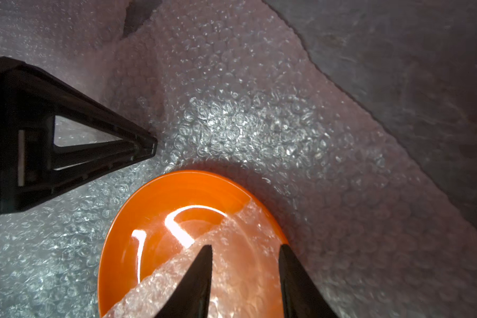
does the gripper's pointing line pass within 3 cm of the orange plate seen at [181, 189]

no

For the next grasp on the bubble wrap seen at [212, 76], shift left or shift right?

left

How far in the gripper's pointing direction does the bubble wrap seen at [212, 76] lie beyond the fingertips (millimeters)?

104 mm

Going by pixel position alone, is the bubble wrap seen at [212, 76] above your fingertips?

yes

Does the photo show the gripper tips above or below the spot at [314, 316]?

above

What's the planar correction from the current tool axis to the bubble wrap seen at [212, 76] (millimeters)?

left: 27 mm, then up: 76 mm

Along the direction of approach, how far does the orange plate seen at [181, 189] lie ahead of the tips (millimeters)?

48 mm

